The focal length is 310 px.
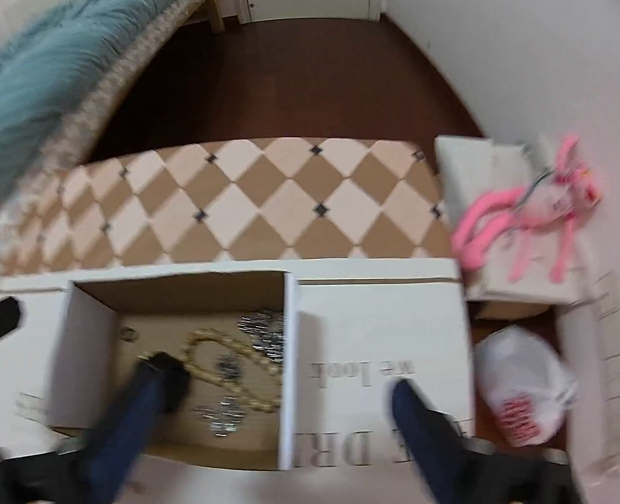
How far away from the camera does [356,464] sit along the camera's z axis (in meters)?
0.192

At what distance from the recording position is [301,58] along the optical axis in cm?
132.5

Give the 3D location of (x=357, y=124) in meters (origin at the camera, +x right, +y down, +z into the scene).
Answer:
(0.181, -0.470, 1.059)

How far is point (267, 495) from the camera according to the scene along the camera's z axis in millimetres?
178

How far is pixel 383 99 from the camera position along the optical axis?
3.773ft

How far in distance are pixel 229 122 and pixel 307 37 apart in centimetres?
89.9

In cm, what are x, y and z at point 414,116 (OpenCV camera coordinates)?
(42.1, -54.7, 110.1)

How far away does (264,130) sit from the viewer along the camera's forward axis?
1041mm

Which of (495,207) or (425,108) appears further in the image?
(425,108)

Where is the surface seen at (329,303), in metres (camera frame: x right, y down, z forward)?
(0.017, 0.043, 0.255)

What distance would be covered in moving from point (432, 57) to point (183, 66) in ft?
4.124

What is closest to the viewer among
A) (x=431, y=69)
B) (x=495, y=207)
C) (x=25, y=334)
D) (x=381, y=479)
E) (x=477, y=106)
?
(x=381, y=479)

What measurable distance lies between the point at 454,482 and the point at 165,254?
0.292m

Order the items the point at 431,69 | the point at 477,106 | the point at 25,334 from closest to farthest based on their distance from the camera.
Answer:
the point at 25,334
the point at 477,106
the point at 431,69

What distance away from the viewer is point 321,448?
0.198m

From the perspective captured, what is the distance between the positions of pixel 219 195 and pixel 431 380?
26.8 centimetres

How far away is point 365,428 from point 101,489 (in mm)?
198

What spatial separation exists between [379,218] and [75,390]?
31.2cm

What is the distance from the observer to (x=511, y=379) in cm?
50.5

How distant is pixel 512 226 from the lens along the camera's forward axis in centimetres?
58.8

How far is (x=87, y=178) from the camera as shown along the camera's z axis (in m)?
0.341

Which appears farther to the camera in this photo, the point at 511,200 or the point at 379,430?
the point at 511,200

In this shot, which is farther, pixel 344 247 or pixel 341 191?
pixel 341 191
